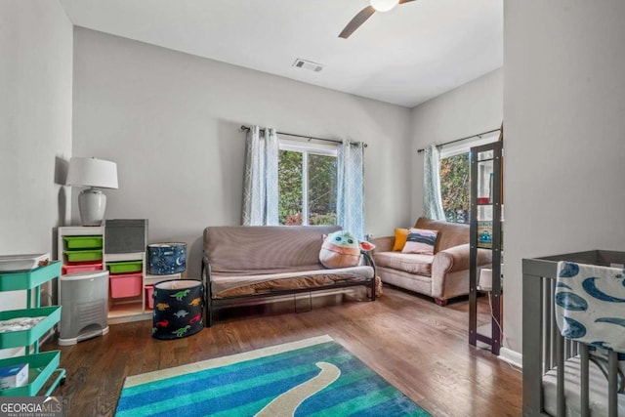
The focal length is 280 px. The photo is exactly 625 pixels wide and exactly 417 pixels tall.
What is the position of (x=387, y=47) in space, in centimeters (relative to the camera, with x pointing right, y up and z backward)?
(80, 172, -295)

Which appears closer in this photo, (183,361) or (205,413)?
(205,413)

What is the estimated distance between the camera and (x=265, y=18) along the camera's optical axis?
253 cm

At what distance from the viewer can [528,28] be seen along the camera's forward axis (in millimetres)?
1802

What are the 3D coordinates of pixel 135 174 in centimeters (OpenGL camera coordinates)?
(-185, 36, -290)

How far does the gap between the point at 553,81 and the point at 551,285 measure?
4.39ft

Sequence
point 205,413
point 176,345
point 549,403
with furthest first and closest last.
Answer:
point 176,345
point 205,413
point 549,403

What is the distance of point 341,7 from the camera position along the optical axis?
7.80ft

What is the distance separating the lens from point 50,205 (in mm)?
2232

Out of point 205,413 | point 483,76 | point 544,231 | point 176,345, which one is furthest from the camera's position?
point 483,76

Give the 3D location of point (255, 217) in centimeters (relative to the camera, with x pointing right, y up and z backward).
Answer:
(-69, -11, -333)

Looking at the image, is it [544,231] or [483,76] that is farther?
[483,76]

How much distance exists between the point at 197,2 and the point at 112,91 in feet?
4.22

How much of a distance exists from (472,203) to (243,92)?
2.80m

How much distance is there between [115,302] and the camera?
2738mm

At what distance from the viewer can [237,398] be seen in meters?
1.47

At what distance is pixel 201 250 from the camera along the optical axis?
3.19 meters

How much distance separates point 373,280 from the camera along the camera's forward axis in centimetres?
321

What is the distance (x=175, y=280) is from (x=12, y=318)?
1200 mm

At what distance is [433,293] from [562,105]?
2.12m

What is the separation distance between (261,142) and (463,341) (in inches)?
113

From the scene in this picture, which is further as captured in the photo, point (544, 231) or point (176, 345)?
point (176, 345)

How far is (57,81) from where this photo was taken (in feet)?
7.56
